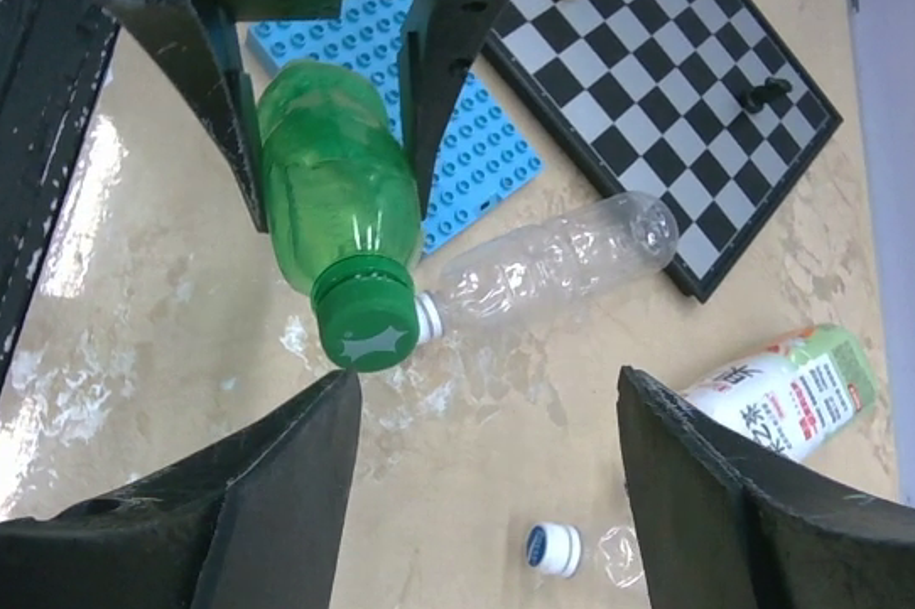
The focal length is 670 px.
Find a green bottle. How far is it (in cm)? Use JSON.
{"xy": [340, 186], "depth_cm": 21.8}
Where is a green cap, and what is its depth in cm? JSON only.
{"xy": [363, 296], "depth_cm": 19.0}
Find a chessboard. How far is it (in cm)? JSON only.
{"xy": [637, 68], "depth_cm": 57.1}
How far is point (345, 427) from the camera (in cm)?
13.5
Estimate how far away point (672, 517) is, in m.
0.105
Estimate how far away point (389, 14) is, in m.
0.478
